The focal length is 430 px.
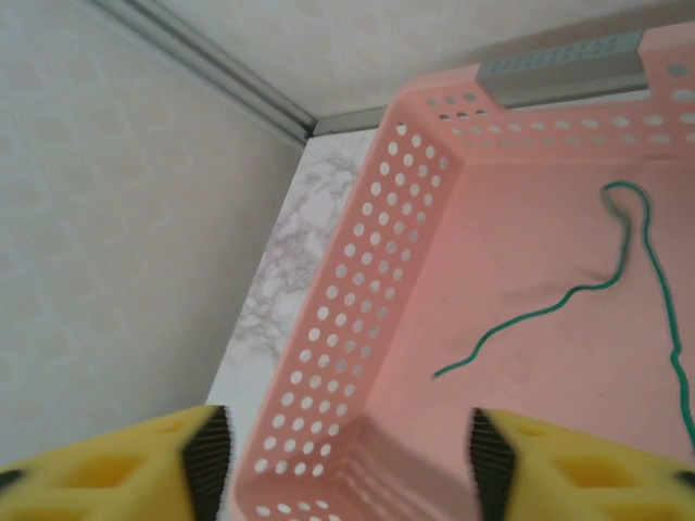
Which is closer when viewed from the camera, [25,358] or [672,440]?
[672,440]

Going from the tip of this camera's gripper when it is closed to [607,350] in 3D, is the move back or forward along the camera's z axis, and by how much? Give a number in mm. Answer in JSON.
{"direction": "forward", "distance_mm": 122}

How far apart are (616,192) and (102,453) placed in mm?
262

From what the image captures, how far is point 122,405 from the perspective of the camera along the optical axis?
48.5cm

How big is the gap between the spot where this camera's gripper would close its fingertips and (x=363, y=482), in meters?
0.230

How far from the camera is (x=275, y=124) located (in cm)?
55.0

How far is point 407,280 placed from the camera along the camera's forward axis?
31.4cm

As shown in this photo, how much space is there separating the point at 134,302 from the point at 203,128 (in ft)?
0.707

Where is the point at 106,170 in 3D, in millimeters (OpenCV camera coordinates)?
(-251, -97, 444)

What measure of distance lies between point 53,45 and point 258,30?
193mm

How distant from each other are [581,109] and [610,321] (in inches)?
4.35

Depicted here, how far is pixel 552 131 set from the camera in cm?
24.4

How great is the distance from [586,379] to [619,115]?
133mm

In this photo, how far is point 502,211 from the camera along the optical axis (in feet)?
0.941

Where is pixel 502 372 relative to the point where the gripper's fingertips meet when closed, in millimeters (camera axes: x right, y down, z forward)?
(90, 28, 157)

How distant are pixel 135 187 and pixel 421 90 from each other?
34.1cm

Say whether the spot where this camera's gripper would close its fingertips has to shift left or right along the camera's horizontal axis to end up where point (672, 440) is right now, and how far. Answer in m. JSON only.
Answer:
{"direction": "right", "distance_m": 0.142}

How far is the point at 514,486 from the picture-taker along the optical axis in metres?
0.071

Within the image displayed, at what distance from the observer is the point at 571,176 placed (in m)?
0.257

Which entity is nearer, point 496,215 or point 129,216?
point 496,215

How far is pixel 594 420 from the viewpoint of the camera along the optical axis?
0.209 metres

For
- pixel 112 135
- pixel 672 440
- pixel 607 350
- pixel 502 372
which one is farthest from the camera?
pixel 112 135

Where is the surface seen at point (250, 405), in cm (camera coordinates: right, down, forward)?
(-9.5, 13.9, 41.8)

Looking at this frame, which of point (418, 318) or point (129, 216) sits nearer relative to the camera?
point (418, 318)

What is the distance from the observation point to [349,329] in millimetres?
293

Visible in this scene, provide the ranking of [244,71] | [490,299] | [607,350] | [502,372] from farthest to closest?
[244,71] → [490,299] → [502,372] → [607,350]

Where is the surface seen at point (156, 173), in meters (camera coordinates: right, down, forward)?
(-0.213, -0.101, 0.476)
